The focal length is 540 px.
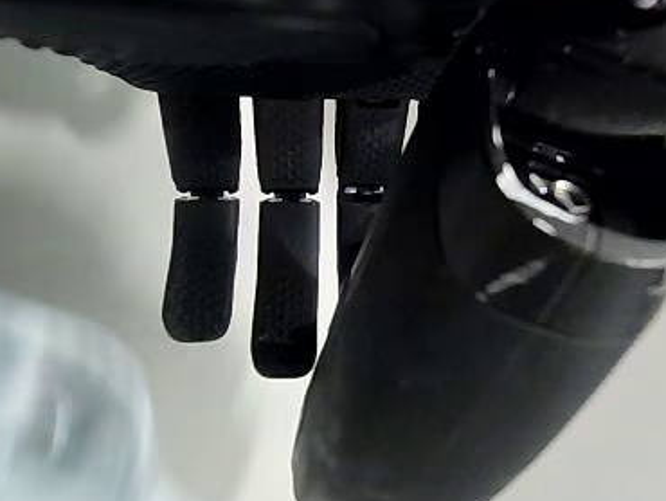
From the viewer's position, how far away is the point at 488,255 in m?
0.06

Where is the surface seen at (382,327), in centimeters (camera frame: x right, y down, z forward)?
(0.6, 1.0, 7.1)

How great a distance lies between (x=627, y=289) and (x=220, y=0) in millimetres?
54

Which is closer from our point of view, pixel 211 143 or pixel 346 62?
pixel 346 62

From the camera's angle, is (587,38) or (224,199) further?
(224,199)

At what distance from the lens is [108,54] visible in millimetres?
75

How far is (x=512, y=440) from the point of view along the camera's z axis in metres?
0.07

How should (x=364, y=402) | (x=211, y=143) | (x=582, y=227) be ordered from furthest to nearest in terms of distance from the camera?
(x=211, y=143) → (x=364, y=402) → (x=582, y=227)

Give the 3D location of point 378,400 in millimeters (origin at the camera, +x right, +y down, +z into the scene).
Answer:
(6, 20, 75)

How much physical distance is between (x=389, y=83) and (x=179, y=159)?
0.243 feet

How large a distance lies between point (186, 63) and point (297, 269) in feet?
0.23

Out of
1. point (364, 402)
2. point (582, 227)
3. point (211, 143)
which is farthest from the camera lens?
point (211, 143)

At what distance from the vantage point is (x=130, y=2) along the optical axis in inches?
2.43

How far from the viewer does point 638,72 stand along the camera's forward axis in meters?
0.06

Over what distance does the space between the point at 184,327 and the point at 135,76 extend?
75 mm

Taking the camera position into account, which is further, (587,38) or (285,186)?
(285,186)

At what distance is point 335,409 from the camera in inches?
3.22

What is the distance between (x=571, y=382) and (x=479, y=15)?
0.04 metres

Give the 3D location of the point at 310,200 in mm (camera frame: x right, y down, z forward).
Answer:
(-6, -13, 143)

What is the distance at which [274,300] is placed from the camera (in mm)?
139

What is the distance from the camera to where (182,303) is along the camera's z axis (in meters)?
0.14

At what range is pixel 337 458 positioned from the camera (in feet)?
0.28
